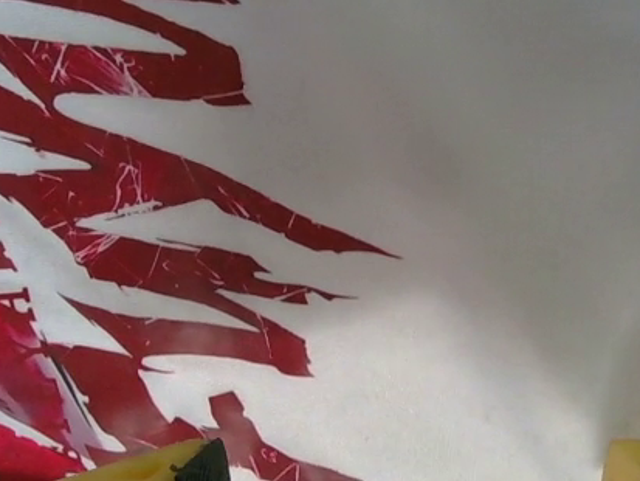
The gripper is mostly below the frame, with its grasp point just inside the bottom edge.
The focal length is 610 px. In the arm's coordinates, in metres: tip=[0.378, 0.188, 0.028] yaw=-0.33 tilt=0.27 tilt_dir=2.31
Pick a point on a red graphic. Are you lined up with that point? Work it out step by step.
Red graphic: pixel (87, 171)
Going straight down, the gripper lands at: (439, 400)
Error right in the image ≈ -0.065 m
Error up in the image ≈ 0.040 m
Image right, in the arm's axes = (cos(yaw), sin(yaw)) = (cos(-0.33), sin(-0.33)) = (0.946, -0.324)
Image up, in the arm's axes = (-sin(yaw), cos(yaw)) = (0.324, 0.946)
Move = error right × image right + error up × image up = -0.065 × (0.946, -0.324) + 0.040 × (0.324, 0.946) = (-0.049, 0.059) m
Target = tip + move = (0.378, 0.188) + (-0.049, 0.059) = (0.329, 0.247) m
Distance to move = √((-0.049)² + 0.059²) = 0.077 m
Lined up (within 0.02 m)? 0.077 ≥ 0.02, so no
